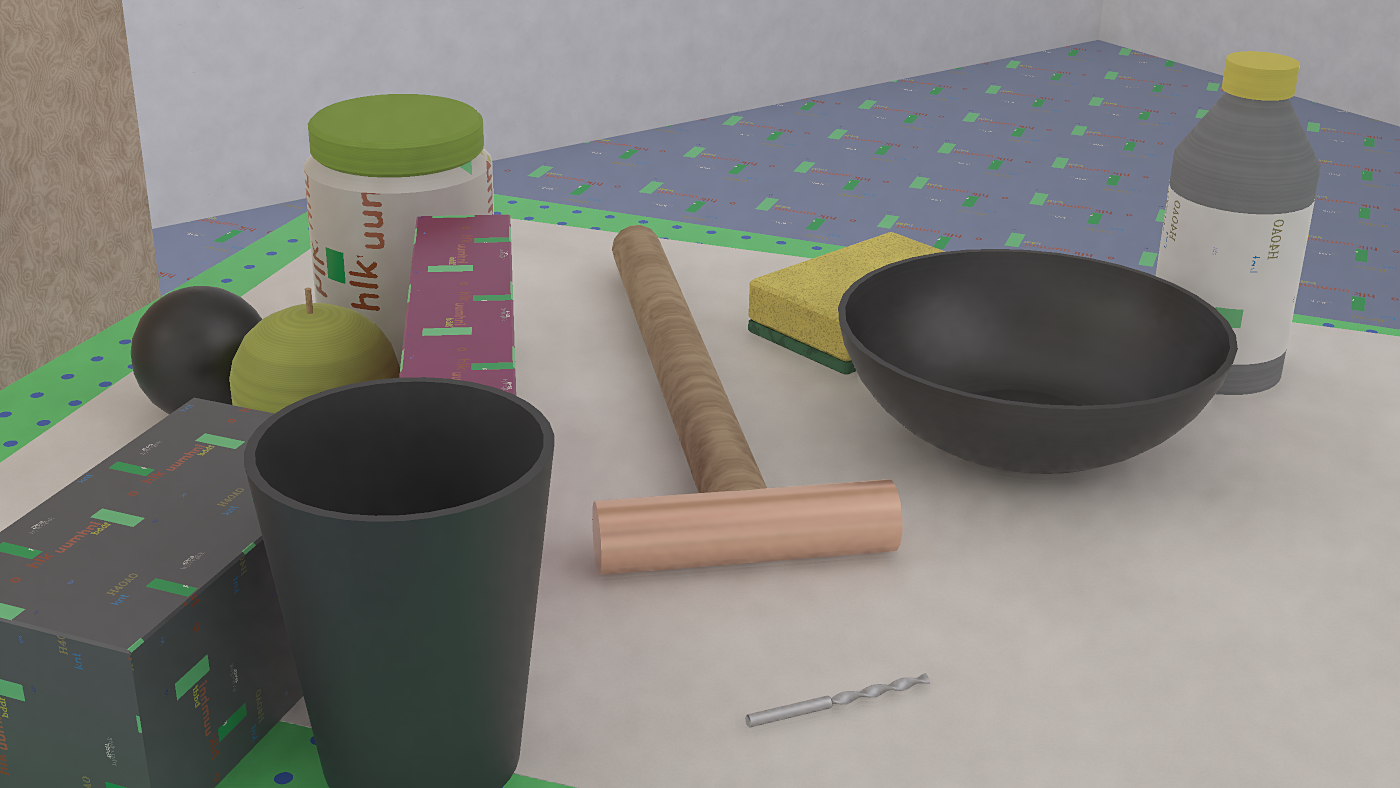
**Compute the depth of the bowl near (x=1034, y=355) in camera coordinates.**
Roughly 0.763 m.

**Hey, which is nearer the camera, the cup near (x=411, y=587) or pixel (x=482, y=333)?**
the cup near (x=411, y=587)

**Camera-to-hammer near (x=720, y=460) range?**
The camera is 0.643 m from the hammer near (x=720, y=460).

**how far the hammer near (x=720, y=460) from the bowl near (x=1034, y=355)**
My estimate is 0.191 m.

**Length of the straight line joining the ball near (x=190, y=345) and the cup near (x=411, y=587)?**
I'd say 0.276 m.

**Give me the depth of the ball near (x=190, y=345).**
0.682 m from the camera.

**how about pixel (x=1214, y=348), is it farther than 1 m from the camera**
no

